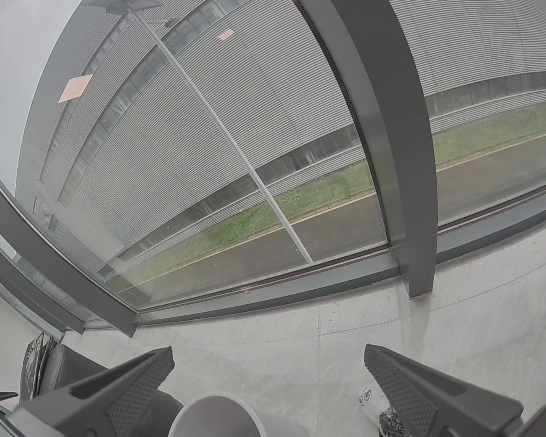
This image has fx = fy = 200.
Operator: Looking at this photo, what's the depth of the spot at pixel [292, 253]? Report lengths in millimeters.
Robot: 603 millimeters.
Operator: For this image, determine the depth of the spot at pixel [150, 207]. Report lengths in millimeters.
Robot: 544 millimeters.
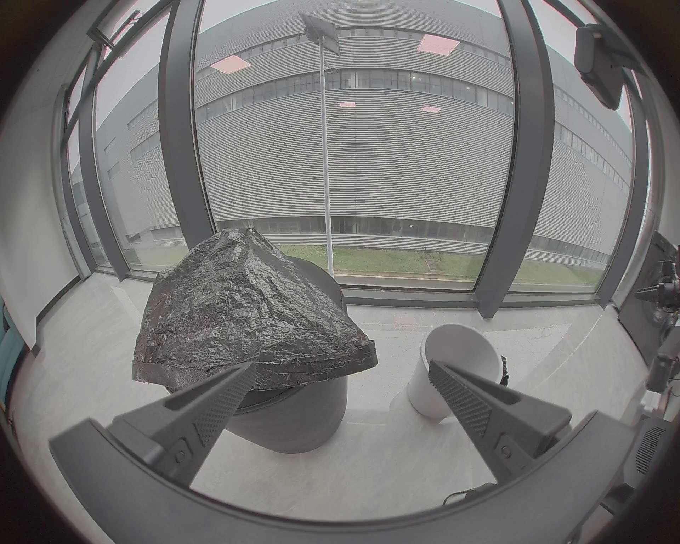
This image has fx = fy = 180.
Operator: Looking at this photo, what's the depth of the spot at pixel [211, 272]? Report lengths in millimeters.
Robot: 245 millimeters.
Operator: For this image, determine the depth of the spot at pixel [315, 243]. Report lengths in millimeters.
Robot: 812 millimeters.
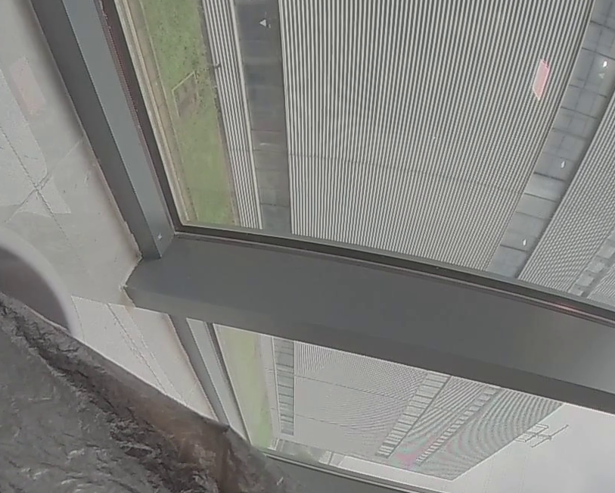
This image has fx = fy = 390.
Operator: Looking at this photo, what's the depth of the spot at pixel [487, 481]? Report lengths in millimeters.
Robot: 1386 millimeters.
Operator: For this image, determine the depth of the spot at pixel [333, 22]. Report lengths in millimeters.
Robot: 443 millimeters.
